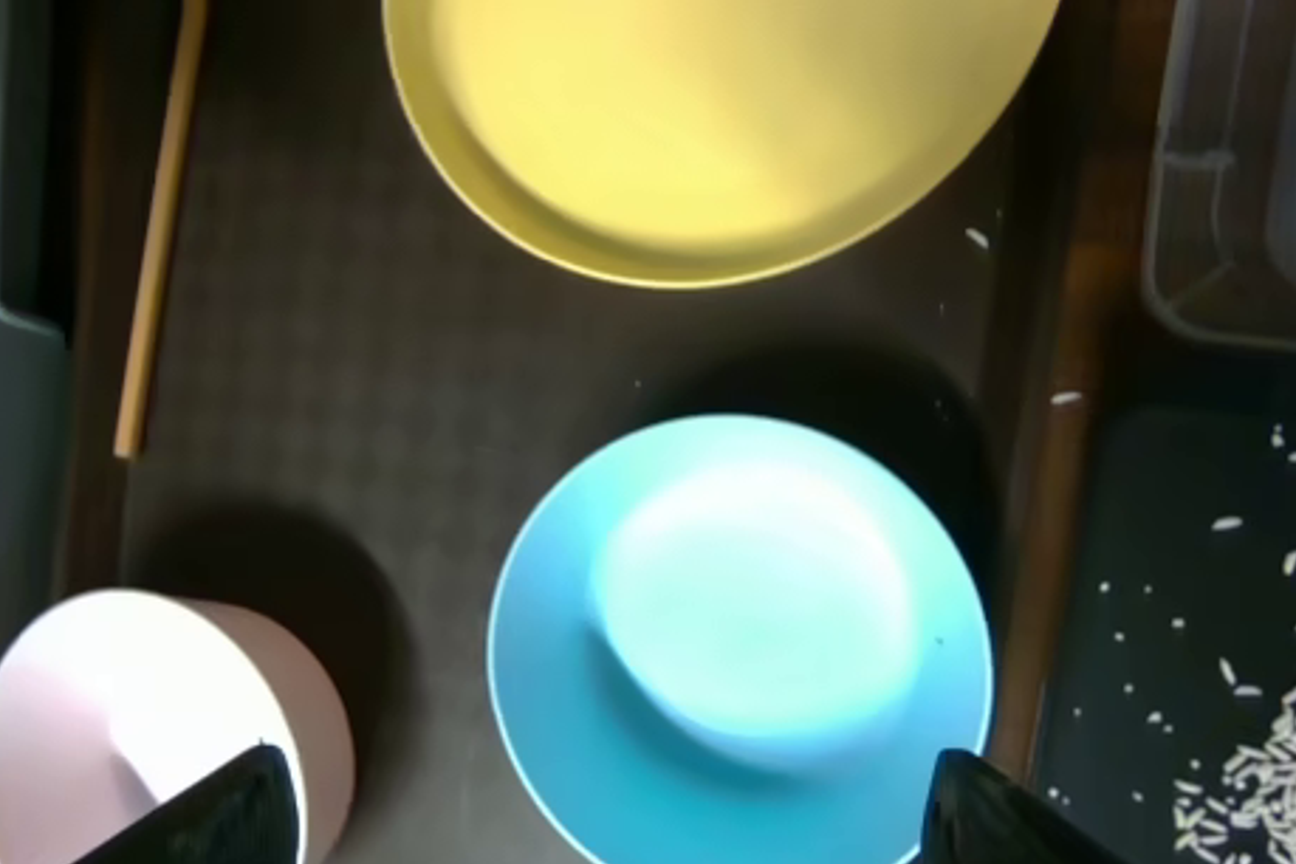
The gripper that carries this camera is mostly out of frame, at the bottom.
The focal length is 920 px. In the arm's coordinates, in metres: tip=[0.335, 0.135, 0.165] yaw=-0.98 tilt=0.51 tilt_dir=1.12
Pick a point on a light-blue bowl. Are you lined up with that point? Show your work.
Light-blue bowl: at (741, 667)
Going straight down, the gripper lands at: (765, 620)
Offset right in the picture ≈ -0.007 m
Offset up in the picture ≈ -0.014 m
Picture right, in the arm's axes = (cos(yaw), sin(yaw)) = (cos(-0.98), sin(-0.98)) = (0.557, -0.830)
Picture up, in the arm's axes = (-sin(yaw), cos(yaw)) = (0.830, 0.557)
Move = offset right × picture right + offset up × picture up = -0.007 × (0.557, -0.830) + (-0.014) × (0.830, 0.557) = (-0.016, -0.002) m
New position = tip + move = (0.335, 0.135) + (-0.016, -0.002) = (0.319, 0.133) m
Distance to move = √((-0.016)² + (-0.002)²) = 0.016 m
Lined up (within 0.02 m)? 0.016 < 0.02, so yes
